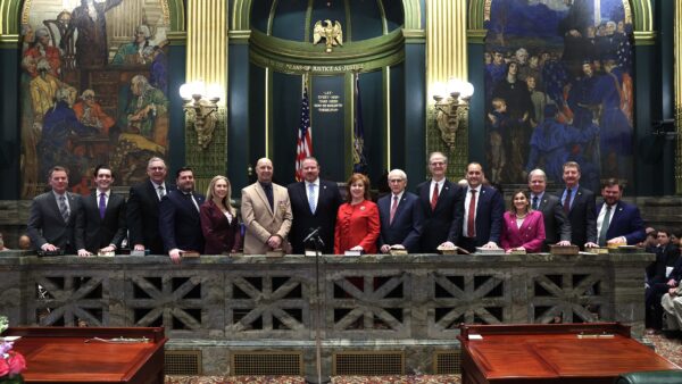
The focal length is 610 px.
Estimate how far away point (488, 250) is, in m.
5.262
